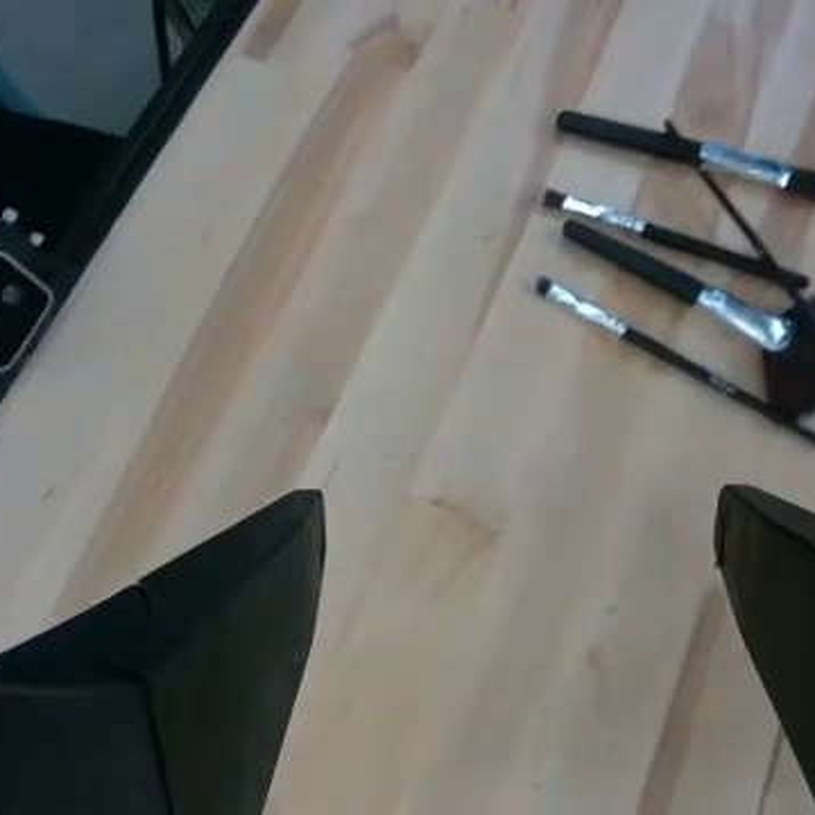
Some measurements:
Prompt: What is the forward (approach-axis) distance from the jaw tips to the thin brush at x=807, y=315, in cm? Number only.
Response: 24.0

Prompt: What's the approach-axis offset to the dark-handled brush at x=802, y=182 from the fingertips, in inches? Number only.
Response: 11.3

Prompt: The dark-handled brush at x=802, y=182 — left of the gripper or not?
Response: Nope

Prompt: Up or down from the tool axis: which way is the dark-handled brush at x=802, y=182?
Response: up

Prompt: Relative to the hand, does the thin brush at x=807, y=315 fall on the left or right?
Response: right

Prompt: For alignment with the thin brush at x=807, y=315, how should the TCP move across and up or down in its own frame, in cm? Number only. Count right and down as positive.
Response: [14.6, 2.6]

